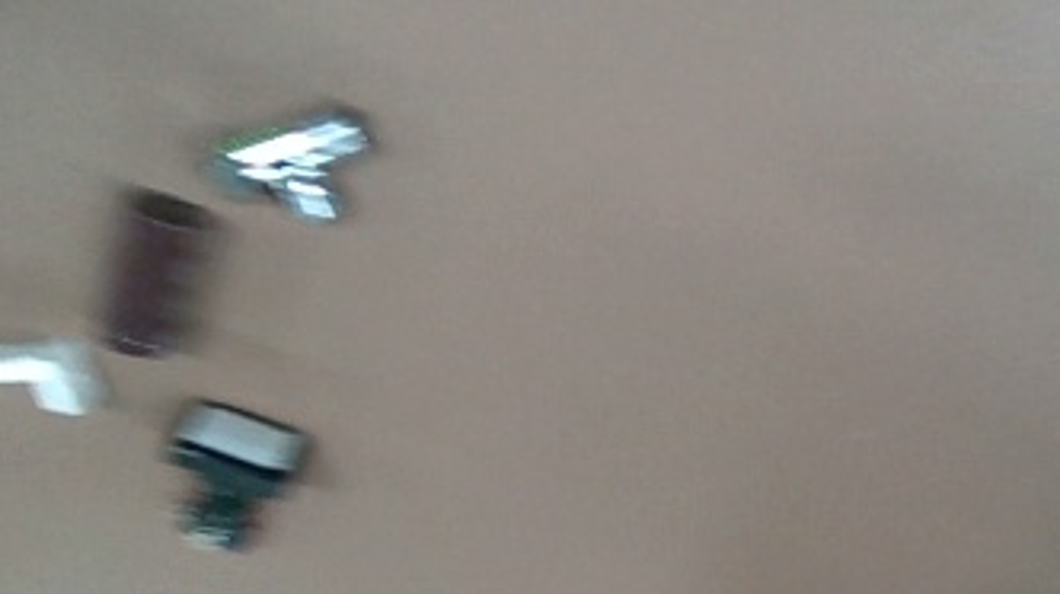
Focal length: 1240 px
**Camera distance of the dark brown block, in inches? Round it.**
19 inches

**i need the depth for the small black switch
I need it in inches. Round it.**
20 inches

